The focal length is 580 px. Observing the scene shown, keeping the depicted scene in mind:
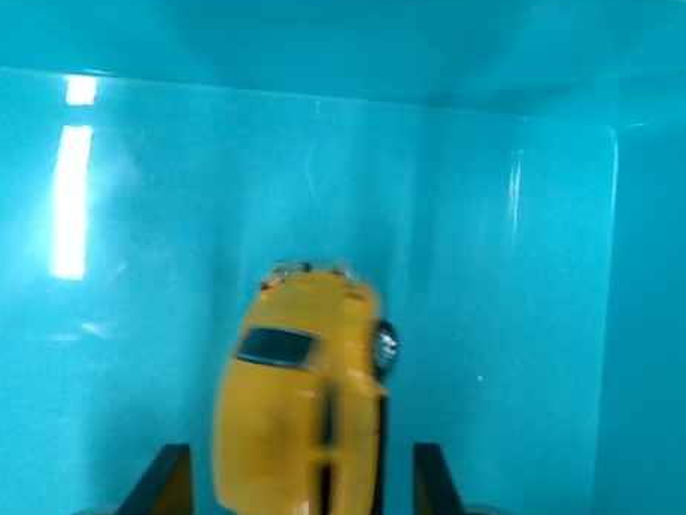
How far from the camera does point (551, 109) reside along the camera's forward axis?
0.201 metres

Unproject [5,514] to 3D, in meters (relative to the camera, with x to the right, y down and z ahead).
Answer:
(-0.106, 0.081, 0.180)

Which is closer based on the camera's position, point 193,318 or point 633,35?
point 633,35

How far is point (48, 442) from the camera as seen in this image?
181 millimetres

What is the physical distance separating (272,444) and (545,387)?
0.125m

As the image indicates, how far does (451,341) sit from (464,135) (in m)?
0.073

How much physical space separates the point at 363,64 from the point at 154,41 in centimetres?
5.7

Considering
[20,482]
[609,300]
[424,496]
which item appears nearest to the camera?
[424,496]

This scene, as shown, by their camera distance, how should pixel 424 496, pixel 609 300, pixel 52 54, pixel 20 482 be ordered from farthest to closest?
pixel 609 300 > pixel 20 482 > pixel 52 54 > pixel 424 496

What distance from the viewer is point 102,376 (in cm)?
18.3

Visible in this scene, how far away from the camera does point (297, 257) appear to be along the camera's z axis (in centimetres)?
18.9

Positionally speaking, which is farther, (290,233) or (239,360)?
(290,233)

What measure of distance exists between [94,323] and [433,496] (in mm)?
116

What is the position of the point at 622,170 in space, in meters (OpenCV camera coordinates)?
(0.106, -0.033, 0.219)

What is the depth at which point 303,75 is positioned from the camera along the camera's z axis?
17.1 centimetres

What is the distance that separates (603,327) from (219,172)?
0.156 meters

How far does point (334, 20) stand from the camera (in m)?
0.134

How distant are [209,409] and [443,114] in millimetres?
127

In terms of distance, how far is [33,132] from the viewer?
169mm

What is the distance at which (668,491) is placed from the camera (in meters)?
0.200

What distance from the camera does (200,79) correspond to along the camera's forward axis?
17.4 centimetres

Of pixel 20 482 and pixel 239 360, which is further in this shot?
pixel 20 482

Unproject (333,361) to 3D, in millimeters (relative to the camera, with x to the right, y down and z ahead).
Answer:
(-2, 25, 141)
